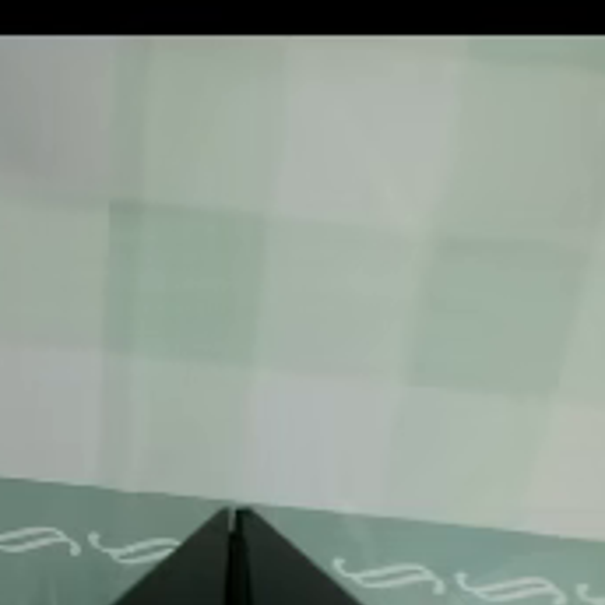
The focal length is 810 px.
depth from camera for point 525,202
around 21.7 cm
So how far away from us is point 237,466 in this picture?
around 23.3 cm
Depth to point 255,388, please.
around 22.6 cm
